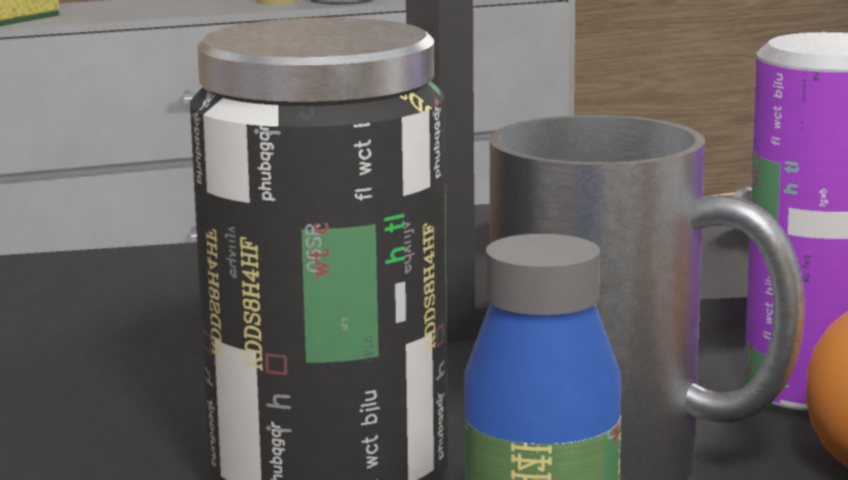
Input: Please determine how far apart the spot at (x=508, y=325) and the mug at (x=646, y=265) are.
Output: Estimated: 117mm.
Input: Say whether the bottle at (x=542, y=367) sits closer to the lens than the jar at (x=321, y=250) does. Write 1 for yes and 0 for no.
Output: 1
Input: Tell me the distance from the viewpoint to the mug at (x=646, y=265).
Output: It's 581mm away.
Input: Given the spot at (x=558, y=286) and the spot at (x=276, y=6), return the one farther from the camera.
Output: I'd go with the spot at (x=276, y=6).
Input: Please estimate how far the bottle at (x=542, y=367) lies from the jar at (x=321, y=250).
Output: approx 109mm
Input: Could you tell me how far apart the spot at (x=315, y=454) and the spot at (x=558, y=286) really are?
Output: Somewhere around 139mm.
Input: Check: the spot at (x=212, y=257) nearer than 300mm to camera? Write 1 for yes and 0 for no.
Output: 0
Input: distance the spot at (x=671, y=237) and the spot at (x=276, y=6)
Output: They're about 1587mm apart.
